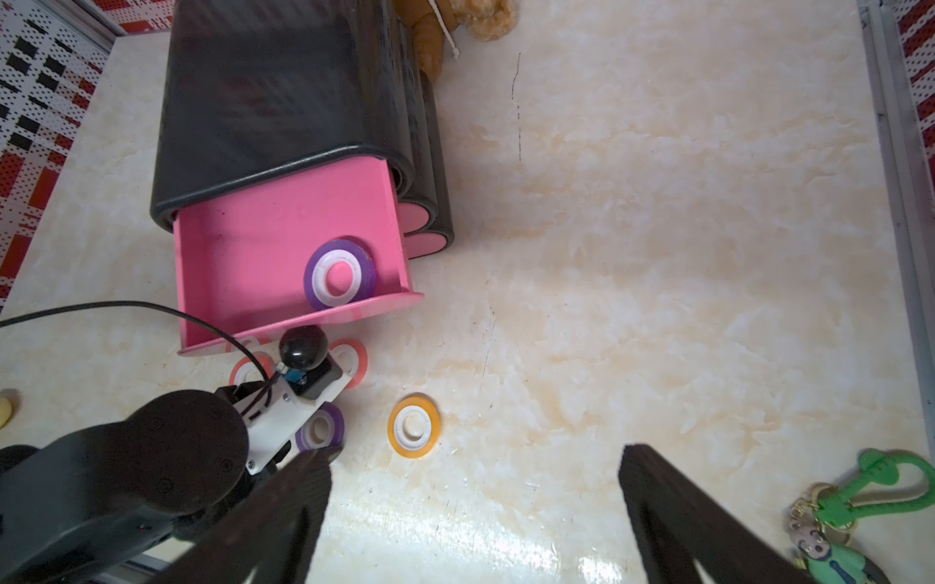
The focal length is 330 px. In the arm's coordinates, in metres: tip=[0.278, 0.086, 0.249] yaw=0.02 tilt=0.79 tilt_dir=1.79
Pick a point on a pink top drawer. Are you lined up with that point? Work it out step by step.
Pink top drawer: at (252, 242)
Going straight down, the gripper lands at: (519, 421)
Offset right in the picture ≈ -0.203 m
Offset up in the picture ≈ 0.131 m
Picture right, in the arm's axes = (cos(yaw), sin(yaw)) = (cos(0.02), sin(0.02)) = (1.000, 0.020)
Picture up, in the arm's axes = (-sin(yaw), cos(yaw)) = (-0.020, 1.000)
Move = offset right × picture right + offset up × picture up = -0.203 × (1.000, 0.020) + 0.131 × (-0.020, 1.000) = (-0.206, 0.127) m
Target = tip + move = (0.278, 0.086) + (-0.206, 0.127) = (0.072, 0.213) m
Distance to move = √((-0.206)² + 0.127²) = 0.242 m
Lined up (within 0.02 m)? 0.242 ≥ 0.02, so no
